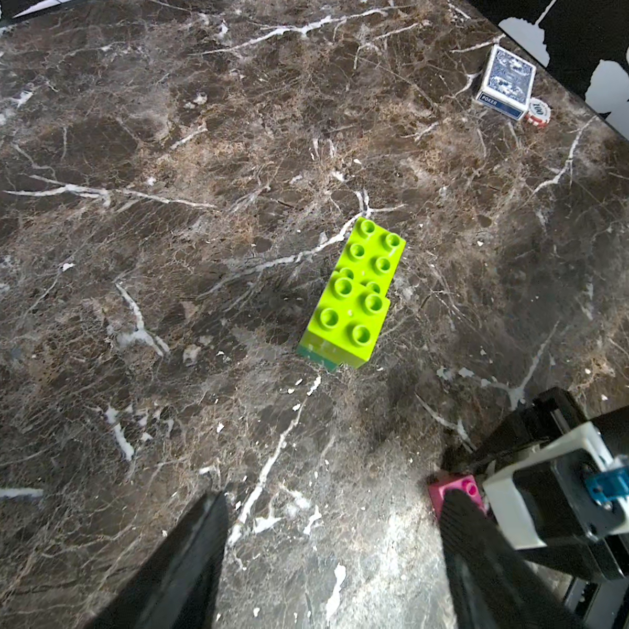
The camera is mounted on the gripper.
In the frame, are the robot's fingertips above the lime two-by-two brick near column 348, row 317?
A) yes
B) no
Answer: B
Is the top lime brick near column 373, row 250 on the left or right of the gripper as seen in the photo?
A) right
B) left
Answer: A
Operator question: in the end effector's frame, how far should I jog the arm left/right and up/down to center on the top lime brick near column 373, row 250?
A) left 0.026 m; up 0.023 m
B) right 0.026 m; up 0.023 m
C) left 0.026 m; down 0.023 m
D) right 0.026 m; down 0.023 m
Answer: B
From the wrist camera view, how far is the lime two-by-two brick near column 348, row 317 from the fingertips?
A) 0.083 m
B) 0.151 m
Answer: A
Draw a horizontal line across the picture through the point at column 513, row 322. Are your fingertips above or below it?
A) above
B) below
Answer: B
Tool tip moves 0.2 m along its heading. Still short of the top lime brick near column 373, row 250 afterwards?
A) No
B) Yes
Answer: A
